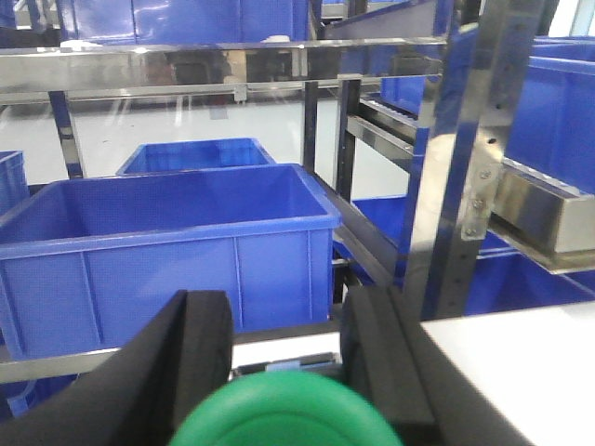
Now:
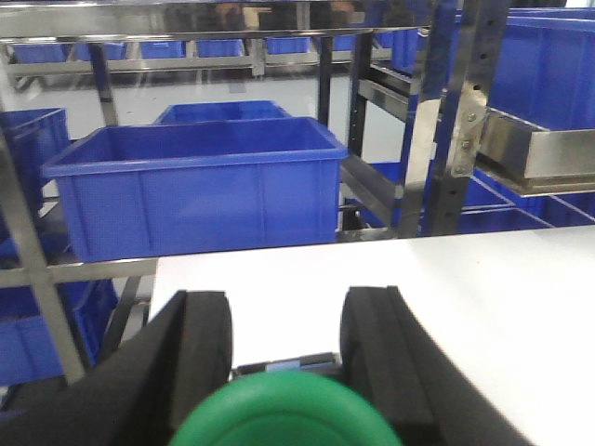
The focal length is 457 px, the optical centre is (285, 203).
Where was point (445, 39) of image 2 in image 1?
[457, 88]
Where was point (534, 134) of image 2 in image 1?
[566, 201]
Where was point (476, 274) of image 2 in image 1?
[504, 375]
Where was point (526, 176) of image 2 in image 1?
[556, 249]
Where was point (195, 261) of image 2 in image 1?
hidden
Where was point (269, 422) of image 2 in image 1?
moved
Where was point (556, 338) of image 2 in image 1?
out of view
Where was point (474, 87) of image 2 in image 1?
[489, 141]
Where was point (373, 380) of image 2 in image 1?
on the gripper
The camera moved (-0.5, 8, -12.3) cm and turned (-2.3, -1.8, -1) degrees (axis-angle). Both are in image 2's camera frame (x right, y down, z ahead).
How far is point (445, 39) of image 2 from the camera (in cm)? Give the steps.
Match in image 1: (457, 88)
Lens distortion: small
With the camera's turn undone = (457, 88) rotated by (2.3, 1.8, 1) degrees = (478, 70)
Disparity in x = 478 - 445 = 33 px
Pixels from centre = 478 - 285 = 193 px
Depth = (focal length * move right - pixels from centre * move ahead) / disparity = (457 * (-0.5) - 193 * (-12.3)) / 33 = (-228.5 - (-2373.9)) / 33 = 2145.4 / 33 = 65.0 cm
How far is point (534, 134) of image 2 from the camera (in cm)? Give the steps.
Match in image 1: (566, 201)
Lens distortion: small
With the camera's turn undone = (566, 201) rotated by (2.3, 1.8, 1) degrees = (587, 188)
Disparity in y = 188 - 134 = 54 px
Pixels from centre = 188 - 203 = -15 px
Depth = (focal length * move down - pixels from centre * move ahead) / disparity = (457 * 8 - (-15) * (-12.3)) / 54 = (3656 - 184.5) / 54 = 3471.5 / 54 = 64.3 cm
